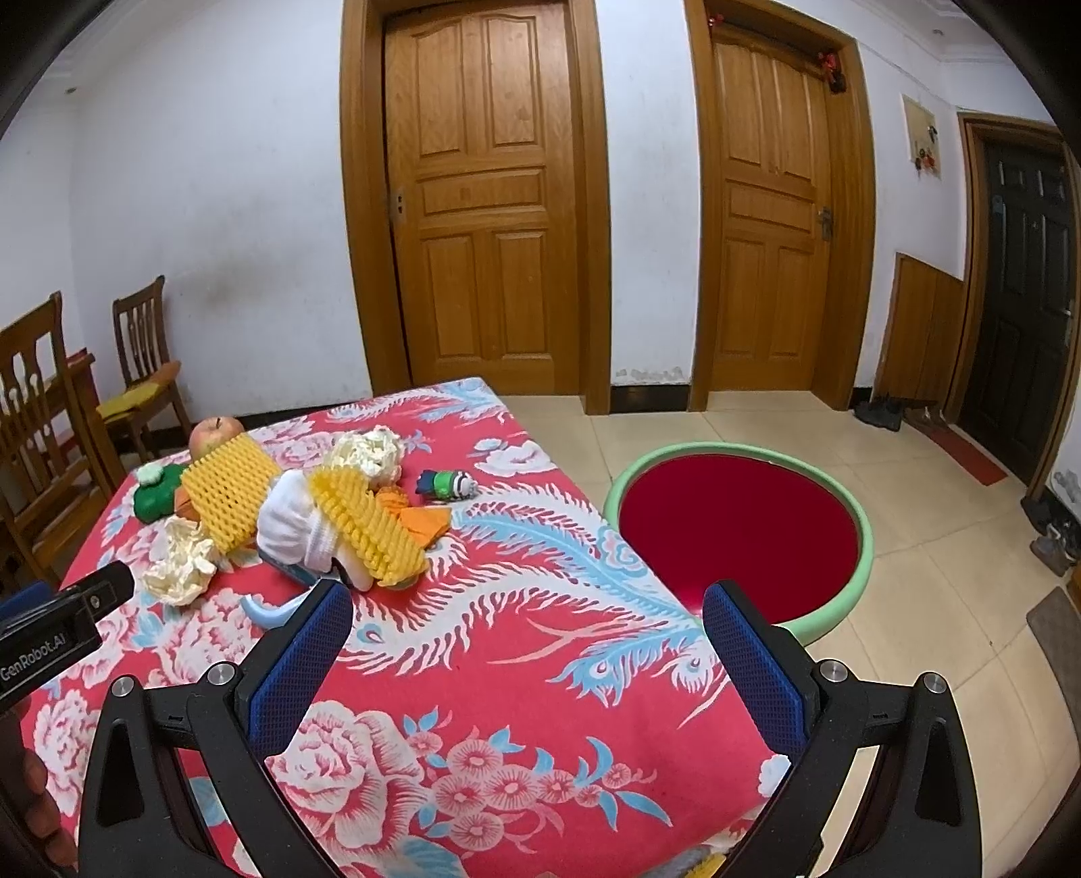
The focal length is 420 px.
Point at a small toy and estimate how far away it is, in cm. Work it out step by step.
Pixel: (444, 485)
Edge pixels: (416, 485), (476, 486)
Size in the image = √((476 − 416)² + (486 − 485)²) = 60 px
Real size ≈ 4.8 cm
Depth = focal length × real size / size in the image = 420 × 4.8 / 60 = 33.6 cm
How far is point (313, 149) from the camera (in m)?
1.09
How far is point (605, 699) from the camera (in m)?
0.18
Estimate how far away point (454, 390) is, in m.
0.53
